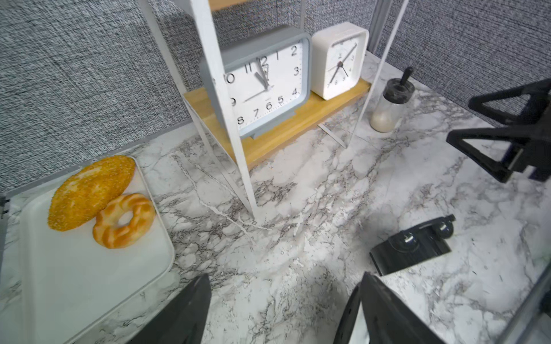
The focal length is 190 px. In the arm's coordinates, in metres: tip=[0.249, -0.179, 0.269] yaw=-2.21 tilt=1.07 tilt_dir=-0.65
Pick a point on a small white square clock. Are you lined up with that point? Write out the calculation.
Small white square clock: at (339, 43)
Going straight down, the gripper lands at: (279, 305)
Error right in the picture ~ 0.082 m
Error up in the picture ~ 0.285 m
Picture right, in the arm's axes = (cos(yaw), sin(yaw)) = (cos(-2.21), sin(-2.21)) = (-0.597, -0.803)
Picture up, in the arm's axes = (-sin(yaw), cos(yaw)) = (0.803, -0.597)
Move = error right * picture right + error up * picture up = 0.082 * (-0.597, -0.803) + 0.285 * (0.803, -0.597) = (0.180, -0.236) m
New position = tip + move = (0.249, -0.179) + (0.180, -0.236) = (0.429, -0.415) m
Distance to move = sqrt(0.180**2 + (-0.236)**2) = 0.297 m
Lined up (within 0.02 m)? 0.297 >= 0.02, so no
